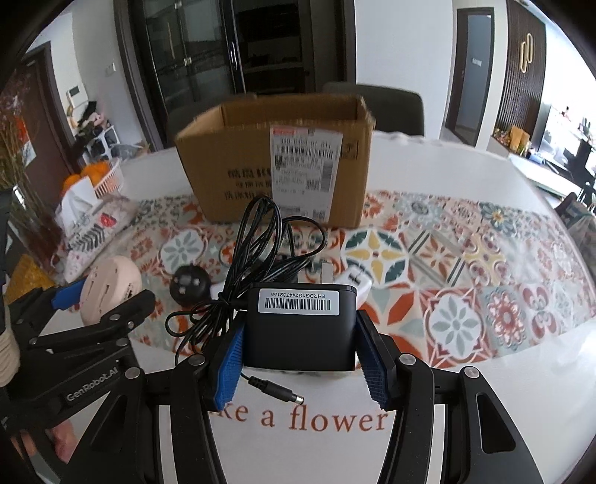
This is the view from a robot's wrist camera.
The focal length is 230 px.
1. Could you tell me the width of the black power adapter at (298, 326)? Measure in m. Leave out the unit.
0.050
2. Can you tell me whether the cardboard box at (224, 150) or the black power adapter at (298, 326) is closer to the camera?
black power adapter
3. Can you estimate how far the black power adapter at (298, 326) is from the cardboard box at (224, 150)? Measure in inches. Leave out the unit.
8.8
